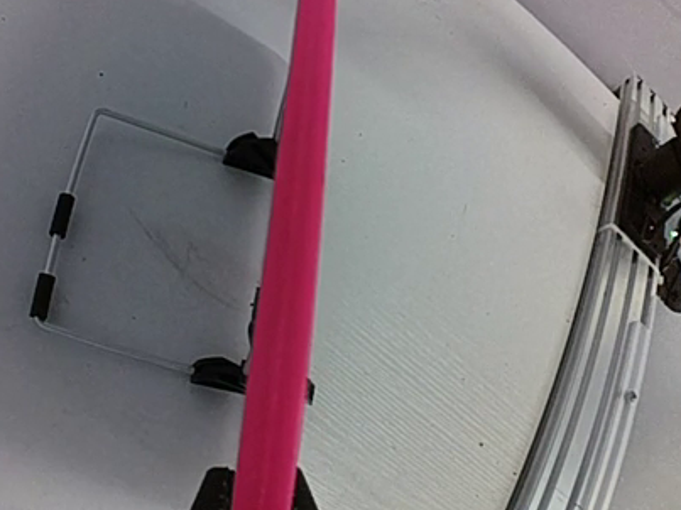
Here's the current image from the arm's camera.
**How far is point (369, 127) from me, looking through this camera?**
approximately 474 mm

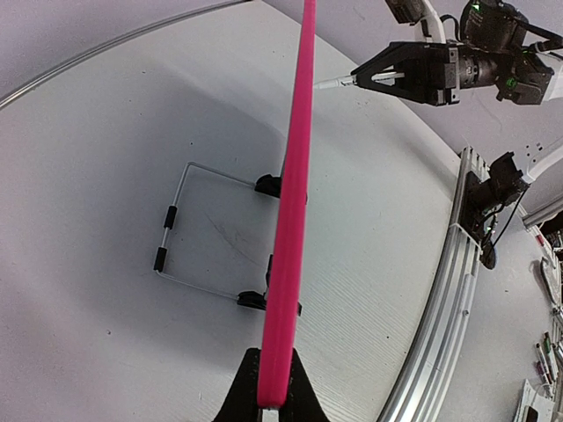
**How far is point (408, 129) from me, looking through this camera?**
approximately 636 mm

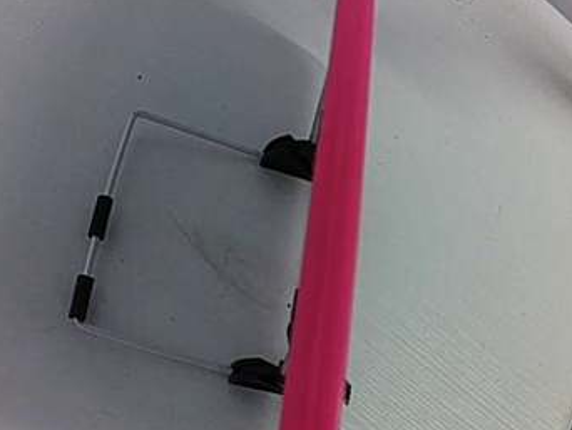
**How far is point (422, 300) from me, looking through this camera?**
approximately 403 mm

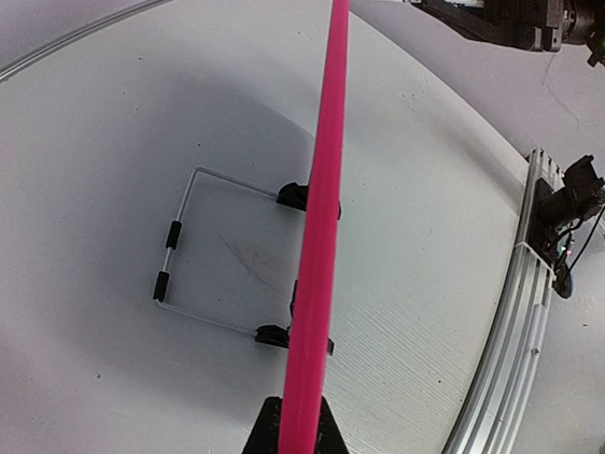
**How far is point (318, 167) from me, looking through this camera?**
approximately 79 mm

